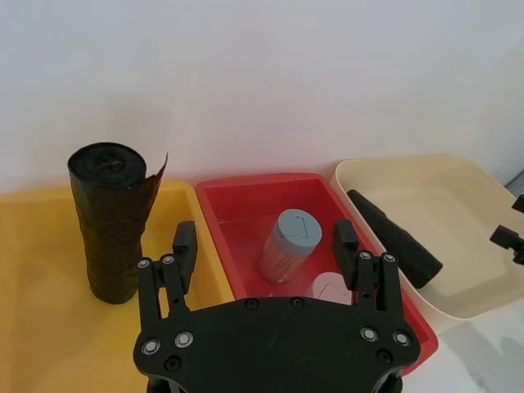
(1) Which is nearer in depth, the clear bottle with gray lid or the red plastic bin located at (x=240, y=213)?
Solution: the clear bottle with gray lid
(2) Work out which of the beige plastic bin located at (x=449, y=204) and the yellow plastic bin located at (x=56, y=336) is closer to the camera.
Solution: the yellow plastic bin
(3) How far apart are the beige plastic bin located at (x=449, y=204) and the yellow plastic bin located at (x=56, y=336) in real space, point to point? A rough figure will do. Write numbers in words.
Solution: six hundred thirty-two millimetres
